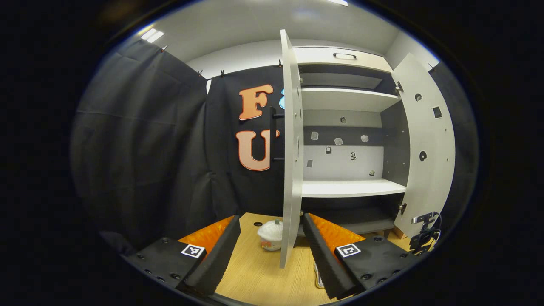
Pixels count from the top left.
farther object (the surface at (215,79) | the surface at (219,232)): the surface at (215,79)
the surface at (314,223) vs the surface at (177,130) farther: the surface at (177,130)
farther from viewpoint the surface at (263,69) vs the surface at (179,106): the surface at (263,69)
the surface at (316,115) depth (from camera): 73.4 cm
